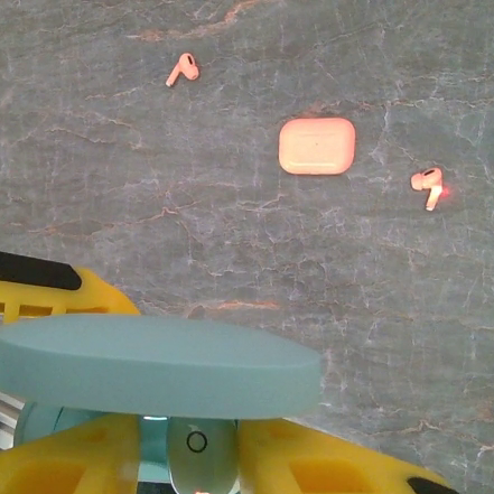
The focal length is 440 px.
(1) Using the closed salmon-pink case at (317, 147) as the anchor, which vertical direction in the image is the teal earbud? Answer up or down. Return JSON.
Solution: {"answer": "down"}
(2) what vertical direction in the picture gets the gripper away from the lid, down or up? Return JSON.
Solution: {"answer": "down"}
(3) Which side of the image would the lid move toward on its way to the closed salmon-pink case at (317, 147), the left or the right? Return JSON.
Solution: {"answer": "right"}
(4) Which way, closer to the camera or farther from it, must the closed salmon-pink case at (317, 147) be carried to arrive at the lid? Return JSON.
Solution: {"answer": "closer"}
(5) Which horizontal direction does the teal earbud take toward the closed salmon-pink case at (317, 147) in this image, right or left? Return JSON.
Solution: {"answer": "right"}
